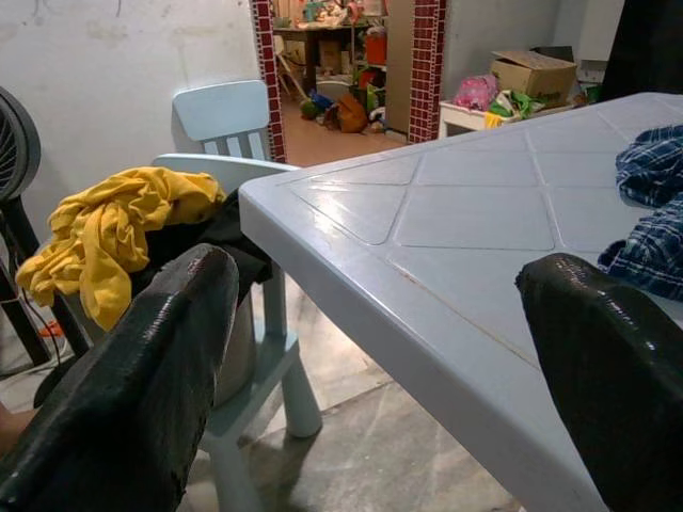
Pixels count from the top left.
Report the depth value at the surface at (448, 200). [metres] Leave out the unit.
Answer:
0.349
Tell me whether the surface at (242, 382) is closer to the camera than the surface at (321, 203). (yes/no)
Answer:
no
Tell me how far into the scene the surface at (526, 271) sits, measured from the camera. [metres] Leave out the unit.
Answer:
0.100
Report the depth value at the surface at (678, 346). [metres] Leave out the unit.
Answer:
0.063
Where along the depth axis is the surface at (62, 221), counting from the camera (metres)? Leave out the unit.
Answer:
0.602
